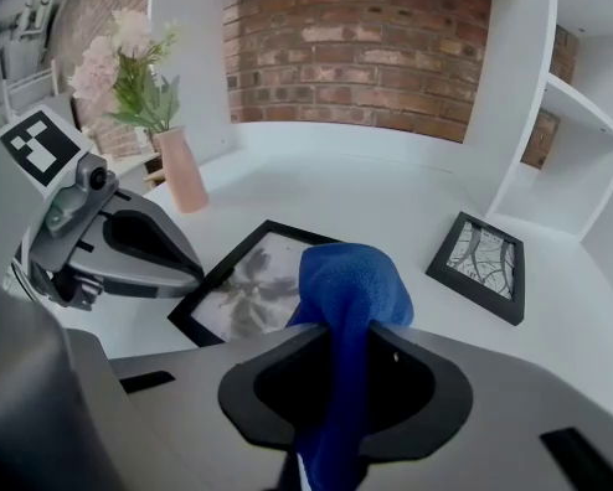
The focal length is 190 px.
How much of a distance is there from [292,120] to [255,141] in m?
0.137

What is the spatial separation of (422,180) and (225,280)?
1.341ft

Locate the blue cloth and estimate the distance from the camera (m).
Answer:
(348, 289), 0.106 m

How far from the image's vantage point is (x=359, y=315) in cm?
9.7

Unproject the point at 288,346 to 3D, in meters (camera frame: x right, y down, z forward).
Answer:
(-0.009, 0.045, 0.080)

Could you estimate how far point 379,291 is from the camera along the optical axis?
0.335 ft

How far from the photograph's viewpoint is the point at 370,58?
0.338m

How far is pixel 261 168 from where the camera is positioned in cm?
42.6

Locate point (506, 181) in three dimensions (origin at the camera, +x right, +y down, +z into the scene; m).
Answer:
(0.306, -0.098, 0.176)

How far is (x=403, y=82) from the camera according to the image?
346 millimetres

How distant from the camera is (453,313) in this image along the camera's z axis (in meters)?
0.137

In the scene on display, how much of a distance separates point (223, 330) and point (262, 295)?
0.043m

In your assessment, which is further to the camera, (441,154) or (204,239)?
(441,154)

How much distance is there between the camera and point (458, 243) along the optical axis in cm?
18.5

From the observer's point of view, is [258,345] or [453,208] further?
[453,208]

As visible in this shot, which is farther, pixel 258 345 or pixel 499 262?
pixel 499 262

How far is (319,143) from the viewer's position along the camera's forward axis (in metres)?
0.486

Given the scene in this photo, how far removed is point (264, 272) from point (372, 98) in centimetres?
53.2
